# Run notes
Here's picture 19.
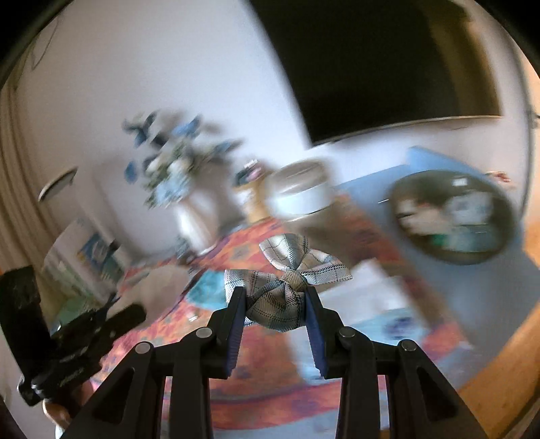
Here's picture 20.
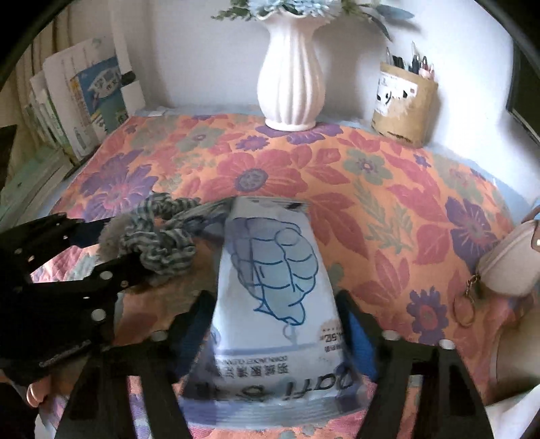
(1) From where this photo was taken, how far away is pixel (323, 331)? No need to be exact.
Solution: ~8 cm
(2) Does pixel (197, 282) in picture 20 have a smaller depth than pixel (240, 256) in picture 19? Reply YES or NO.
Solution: YES
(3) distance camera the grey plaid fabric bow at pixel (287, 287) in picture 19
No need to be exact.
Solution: ~12 cm
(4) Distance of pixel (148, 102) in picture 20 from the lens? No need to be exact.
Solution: ~34 cm
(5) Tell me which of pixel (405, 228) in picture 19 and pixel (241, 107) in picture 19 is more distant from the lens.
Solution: Pixel (241, 107) in picture 19
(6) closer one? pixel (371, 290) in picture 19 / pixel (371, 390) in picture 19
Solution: Pixel (371, 390) in picture 19
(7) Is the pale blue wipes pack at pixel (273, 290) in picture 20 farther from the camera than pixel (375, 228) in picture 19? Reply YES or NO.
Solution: NO
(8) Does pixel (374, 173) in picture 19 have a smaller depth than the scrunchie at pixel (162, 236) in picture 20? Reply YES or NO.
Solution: NO
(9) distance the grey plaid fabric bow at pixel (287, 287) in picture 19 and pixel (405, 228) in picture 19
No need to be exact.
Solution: ~27 cm
